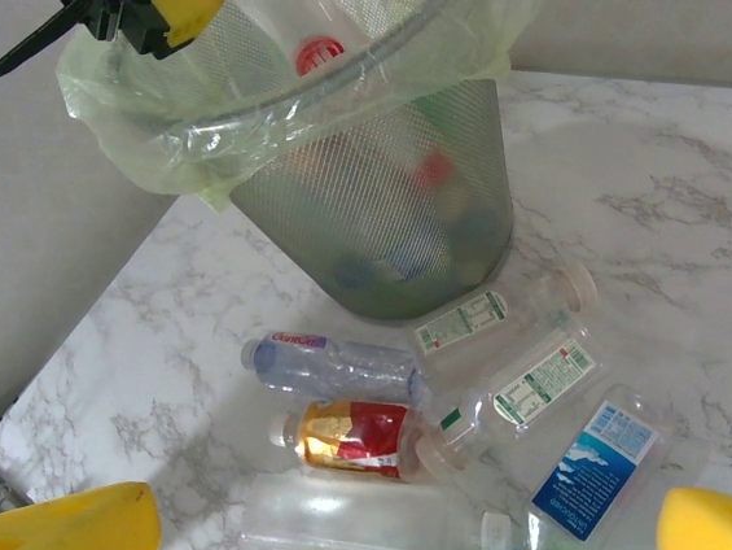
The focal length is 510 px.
Query: Sweeping a vertical line from the image's left edge toward its right, would it reach the red-labelled bottle at (355, 440) before the blue label at (587, 474)?
a. yes b. no
Result: a
Query: A tray lid slides in from the camera's right side. Which is hidden last: the red-labelled bottle at (355, 440) or the blue label at (587, 474)?
a. the red-labelled bottle b. the blue label
Result: a
